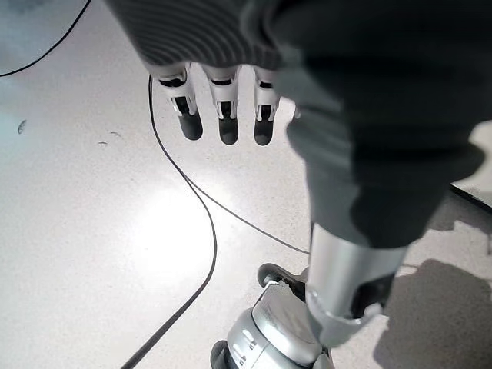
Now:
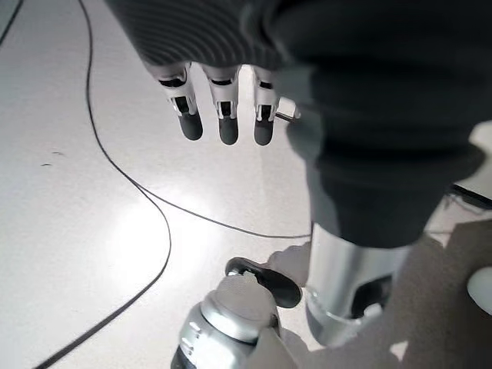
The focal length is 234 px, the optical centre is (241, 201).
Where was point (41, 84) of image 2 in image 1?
[108, 66]
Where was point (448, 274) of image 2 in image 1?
out of view
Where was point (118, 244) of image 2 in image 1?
[157, 228]
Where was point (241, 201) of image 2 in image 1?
[285, 207]
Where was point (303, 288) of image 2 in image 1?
hidden
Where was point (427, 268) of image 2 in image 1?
[481, 314]
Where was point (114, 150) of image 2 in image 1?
[167, 138]
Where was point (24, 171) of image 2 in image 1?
[82, 146]
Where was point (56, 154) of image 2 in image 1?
[113, 134]
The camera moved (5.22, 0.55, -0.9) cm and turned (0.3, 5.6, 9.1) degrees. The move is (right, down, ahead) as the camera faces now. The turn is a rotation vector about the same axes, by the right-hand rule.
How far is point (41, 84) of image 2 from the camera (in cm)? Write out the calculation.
Same point in image 1: (108, 66)
Lens distortion: too large to triangulate
Estimated depth ≈ 76.8 cm
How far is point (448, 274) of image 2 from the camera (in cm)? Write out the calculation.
Same point in image 1: out of view, so can't triangulate
Estimated depth ≈ 52.3 cm
